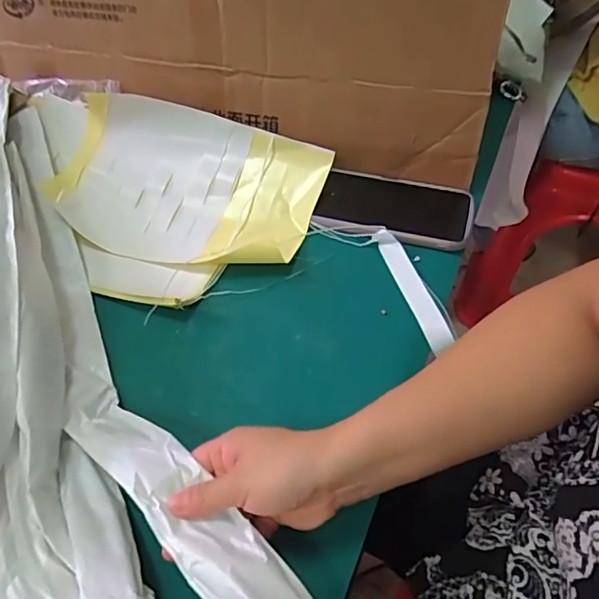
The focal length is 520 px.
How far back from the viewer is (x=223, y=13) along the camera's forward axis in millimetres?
541

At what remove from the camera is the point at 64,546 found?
0.337 meters

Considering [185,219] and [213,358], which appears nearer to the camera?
[213,358]

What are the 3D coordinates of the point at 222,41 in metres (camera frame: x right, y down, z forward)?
(-0.083, -0.276, 0.555)

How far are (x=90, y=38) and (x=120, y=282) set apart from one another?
0.990 feet

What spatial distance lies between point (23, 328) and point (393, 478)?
11.62 inches

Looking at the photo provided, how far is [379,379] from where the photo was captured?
0.452 m

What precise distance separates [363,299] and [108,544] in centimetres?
29.0

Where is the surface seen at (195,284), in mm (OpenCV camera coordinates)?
(-102, -14, 509)

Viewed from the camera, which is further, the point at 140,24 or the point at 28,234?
the point at 140,24

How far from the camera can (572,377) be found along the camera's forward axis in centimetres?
32.5

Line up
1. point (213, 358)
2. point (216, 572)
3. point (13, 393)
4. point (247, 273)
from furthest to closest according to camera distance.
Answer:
point (247, 273)
point (213, 358)
point (13, 393)
point (216, 572)

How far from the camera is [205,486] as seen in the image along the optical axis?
33.7cm

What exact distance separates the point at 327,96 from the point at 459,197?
0.579 feet

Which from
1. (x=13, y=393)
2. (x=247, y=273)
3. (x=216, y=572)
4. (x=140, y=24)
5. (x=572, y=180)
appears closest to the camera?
(x=216, y=572)

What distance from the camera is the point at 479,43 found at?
2.254 feet

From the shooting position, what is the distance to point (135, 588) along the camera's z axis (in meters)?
0.316

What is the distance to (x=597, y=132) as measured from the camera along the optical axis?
846mm

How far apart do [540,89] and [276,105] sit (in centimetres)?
36.8

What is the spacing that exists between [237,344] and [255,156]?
0.711 ft

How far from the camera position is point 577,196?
97.2 cm

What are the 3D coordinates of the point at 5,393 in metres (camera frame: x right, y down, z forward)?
(-0.208, 0.066, 0.367)

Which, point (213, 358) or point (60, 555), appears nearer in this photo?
point (60, 555)
